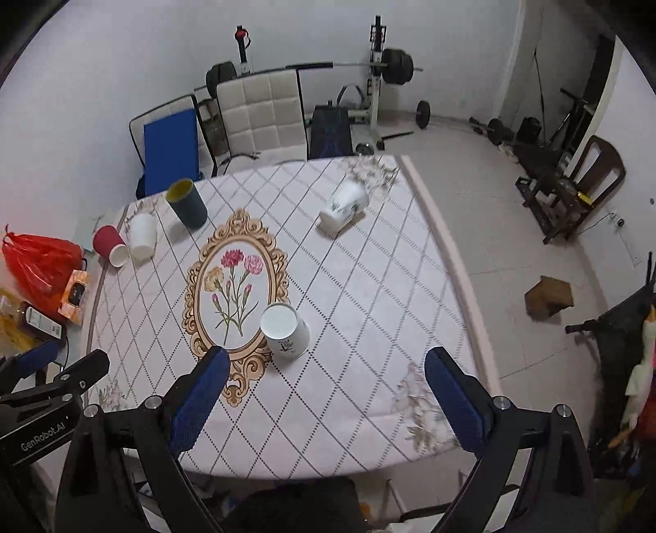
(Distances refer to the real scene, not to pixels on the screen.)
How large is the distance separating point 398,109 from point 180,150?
217.2 centimetres

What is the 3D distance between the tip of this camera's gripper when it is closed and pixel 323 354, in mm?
308

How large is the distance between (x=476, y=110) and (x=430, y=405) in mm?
3127

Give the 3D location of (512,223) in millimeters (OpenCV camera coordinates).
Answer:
(1448, -438, 1546)

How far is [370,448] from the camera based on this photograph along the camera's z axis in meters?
0.345

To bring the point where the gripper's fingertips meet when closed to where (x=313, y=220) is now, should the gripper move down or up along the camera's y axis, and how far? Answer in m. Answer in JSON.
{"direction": "up", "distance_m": 0.168}

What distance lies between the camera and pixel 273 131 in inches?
41.75

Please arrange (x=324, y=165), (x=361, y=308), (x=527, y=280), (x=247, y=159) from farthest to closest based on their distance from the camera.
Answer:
(x=527, y=280) > (x=247, y=159) > (x=324, y=165) > (x=361, y=308)

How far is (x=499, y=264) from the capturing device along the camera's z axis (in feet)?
4.512

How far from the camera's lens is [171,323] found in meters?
0.449

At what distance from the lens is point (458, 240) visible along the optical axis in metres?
1.461

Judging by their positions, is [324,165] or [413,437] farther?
[324,165]

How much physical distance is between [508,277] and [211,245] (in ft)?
5.398

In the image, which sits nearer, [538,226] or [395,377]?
[395,377]

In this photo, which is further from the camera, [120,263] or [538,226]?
[538,226]

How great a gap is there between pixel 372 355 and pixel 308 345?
0.367 feet

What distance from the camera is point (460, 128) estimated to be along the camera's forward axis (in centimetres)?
222.3

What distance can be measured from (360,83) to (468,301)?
2.217m

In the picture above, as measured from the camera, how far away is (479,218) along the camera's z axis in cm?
155.5

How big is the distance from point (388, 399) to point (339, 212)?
1.202ft

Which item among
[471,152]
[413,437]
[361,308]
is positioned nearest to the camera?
[413,437]

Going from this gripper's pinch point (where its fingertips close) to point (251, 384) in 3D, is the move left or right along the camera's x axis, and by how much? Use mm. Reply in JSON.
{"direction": "left", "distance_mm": 130}

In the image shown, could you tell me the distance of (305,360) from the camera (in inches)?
16.49

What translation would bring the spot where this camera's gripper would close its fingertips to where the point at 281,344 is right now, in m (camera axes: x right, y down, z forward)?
(-0.068, 0.061, 0.238)

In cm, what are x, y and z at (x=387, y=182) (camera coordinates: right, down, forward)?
(15.9, -25.3, 61.5)

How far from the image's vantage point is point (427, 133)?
2.103 m

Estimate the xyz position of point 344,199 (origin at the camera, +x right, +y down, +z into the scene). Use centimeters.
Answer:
(3.7, -16.7, 51.1)
